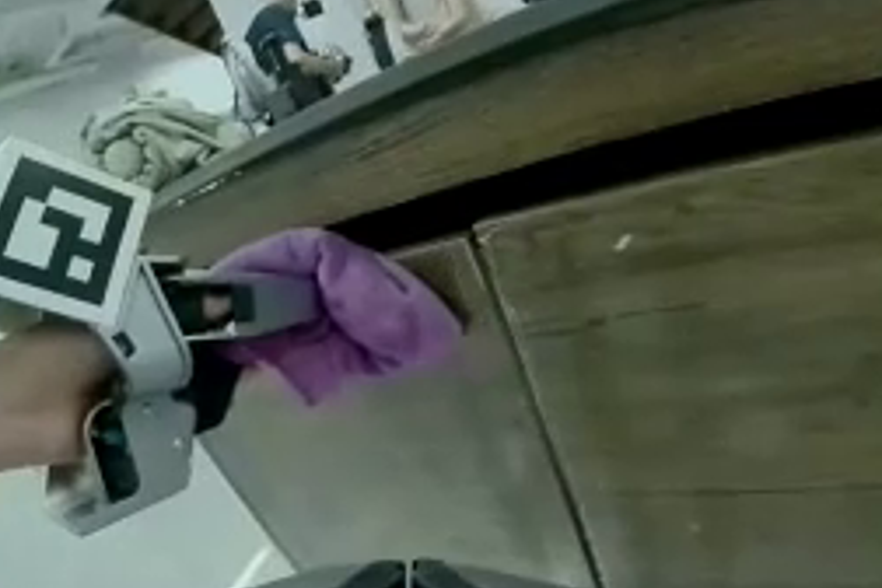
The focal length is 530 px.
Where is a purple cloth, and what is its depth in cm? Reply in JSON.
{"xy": [383, 323], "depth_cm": 30.7}
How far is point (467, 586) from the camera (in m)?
0.095
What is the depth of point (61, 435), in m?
0.207
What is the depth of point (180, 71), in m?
5.040
